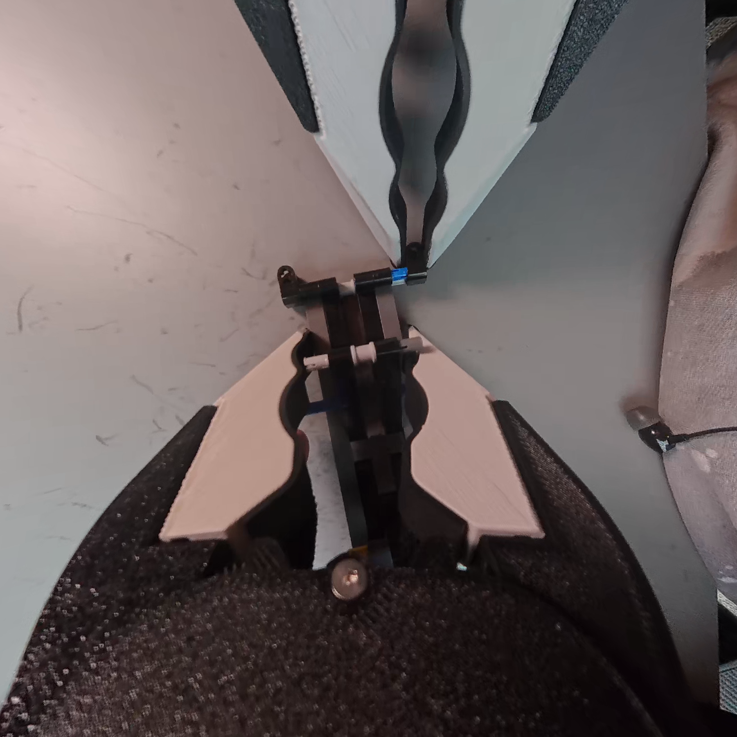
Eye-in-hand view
Which one is more distant from the lens: point (584, 357) or point (512, 449)?
Answer: Point (584, 357)
Which one is more distant from the lens: point (368, 458) or point (445, 463)?
Answer: Point (368, 458)
Which one is more distant from the lens: point (320, 572) or point (499, 70)?
Answer: Point (499, 70)
quick q: point (494, 417) under 0.2m from the cam? (Y/N)
Answer: Y
Tell me how far it is between point (499, 70) and point (584, 357). Report lengths in m.
Answer: About 0.13m
Distance from point (320, 572) to point (512, 449)? Report lengths in m.
Answer: About 0.05m
For the log: distance between point (494, 417) and point (368, 458)? Report lengths in m.
Answer: About 0.07m
